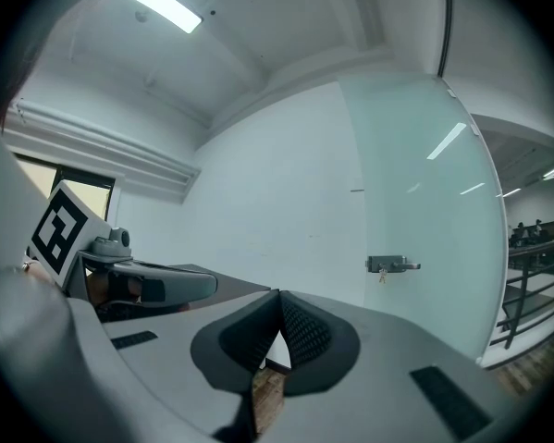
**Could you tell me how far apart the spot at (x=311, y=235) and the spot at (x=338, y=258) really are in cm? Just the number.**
23.4

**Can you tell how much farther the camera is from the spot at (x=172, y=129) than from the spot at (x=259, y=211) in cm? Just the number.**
58.1

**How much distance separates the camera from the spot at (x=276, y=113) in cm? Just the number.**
127.3

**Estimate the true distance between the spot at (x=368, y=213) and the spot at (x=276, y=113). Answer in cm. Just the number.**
134.5

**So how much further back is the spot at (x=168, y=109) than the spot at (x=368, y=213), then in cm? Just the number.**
88.2

